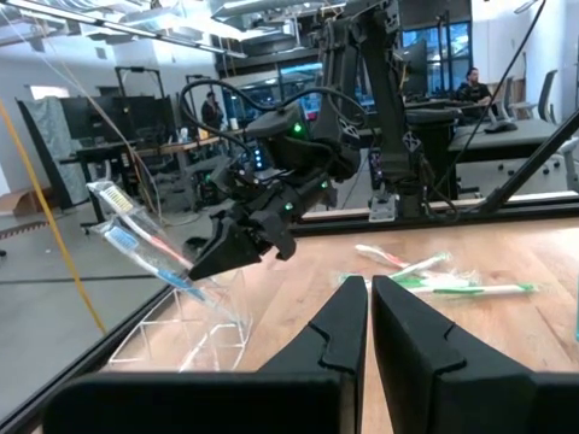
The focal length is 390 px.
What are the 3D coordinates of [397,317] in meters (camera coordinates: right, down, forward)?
(0.022, 0.021, 0.078)

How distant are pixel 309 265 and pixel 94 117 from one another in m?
4.245

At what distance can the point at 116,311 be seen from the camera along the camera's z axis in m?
2.557

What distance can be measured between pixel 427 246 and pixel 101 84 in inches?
202.47

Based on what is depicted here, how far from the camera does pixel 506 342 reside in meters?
0.366

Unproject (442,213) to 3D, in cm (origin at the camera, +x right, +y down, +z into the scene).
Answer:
(29.4, -0.6, 72.8)

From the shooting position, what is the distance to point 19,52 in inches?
182.64

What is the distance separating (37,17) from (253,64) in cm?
234.7

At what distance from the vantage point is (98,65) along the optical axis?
4836 millimetres

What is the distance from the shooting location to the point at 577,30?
135.90 inches

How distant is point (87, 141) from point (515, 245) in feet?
14.506

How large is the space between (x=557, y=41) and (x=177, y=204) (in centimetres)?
423.4

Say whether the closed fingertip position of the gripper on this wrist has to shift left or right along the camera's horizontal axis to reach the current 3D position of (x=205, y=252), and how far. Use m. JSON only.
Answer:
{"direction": "left", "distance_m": 0.116}

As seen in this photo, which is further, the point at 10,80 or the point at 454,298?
the point at 10,80

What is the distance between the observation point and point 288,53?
15.378 ft

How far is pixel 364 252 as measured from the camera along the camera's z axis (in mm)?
653

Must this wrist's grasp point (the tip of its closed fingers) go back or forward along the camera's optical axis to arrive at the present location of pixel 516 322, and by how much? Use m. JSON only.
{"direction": "forward", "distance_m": 0.287}

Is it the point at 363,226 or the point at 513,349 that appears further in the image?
the point at 363,226

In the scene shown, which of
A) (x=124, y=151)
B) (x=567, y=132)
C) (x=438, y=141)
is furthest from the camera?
(x=124, y=151)

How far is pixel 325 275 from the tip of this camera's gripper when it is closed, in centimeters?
49.3

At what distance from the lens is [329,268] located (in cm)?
61.7

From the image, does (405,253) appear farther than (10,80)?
No

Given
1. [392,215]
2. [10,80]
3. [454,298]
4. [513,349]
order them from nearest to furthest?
1. [513,349]
2. [454,298]
3. [392,215]
4. [10,80]

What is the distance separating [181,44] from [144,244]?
5.024 m

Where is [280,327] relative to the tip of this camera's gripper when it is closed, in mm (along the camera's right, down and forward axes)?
(-31, 114, 368)

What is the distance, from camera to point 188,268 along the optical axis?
17.78 inches

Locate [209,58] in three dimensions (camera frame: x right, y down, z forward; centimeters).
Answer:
(-98.2, -196.9, 498.1)
